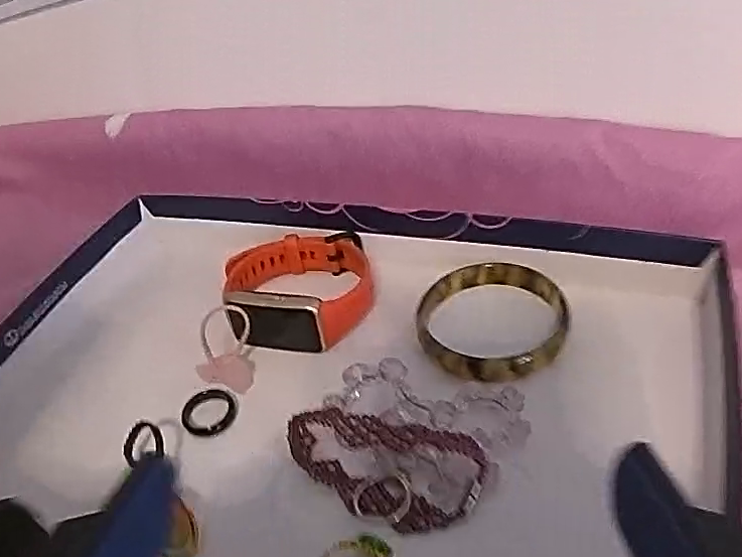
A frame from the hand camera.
Set the gripper width for the orange watch: how wide is it? In cm, please. Reply in plain English.
The physical width of the orange watch comes out to 6.2 centimeters.

